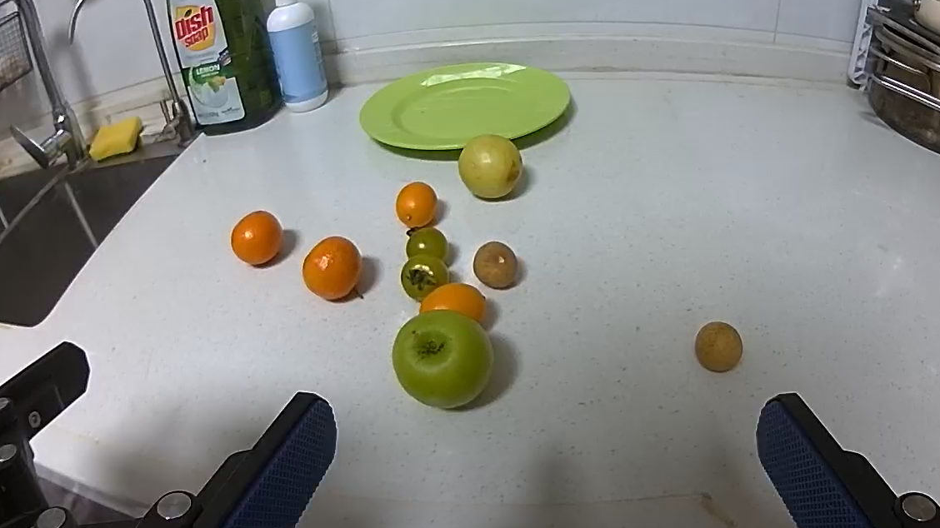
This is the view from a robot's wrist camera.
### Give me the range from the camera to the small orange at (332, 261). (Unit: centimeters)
30.0 cm

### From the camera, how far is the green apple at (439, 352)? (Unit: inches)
9.2 in

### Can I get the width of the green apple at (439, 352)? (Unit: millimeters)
49 mm

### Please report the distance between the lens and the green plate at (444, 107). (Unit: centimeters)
54.2 cm

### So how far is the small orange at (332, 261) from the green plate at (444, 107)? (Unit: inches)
11.5 in

